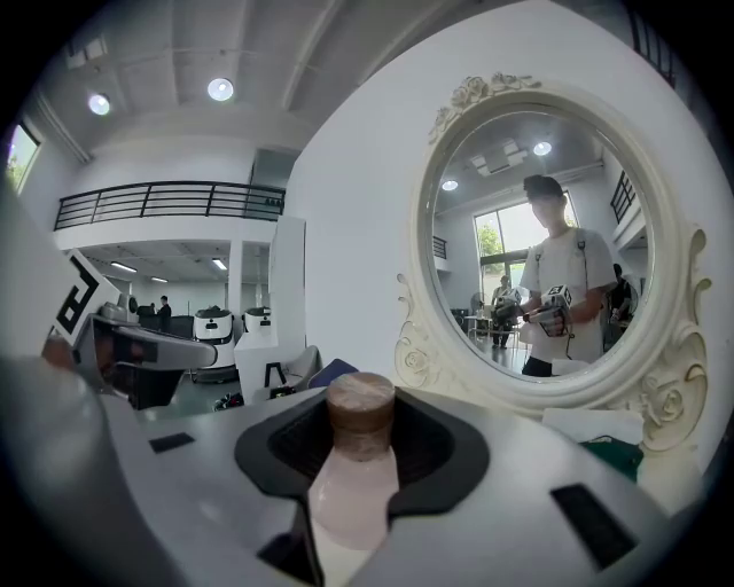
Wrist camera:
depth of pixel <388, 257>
~52.2 centimeters.
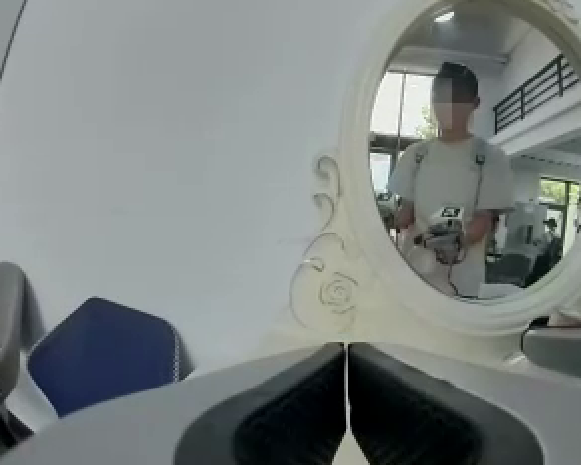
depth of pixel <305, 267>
~49.7 centimeters.
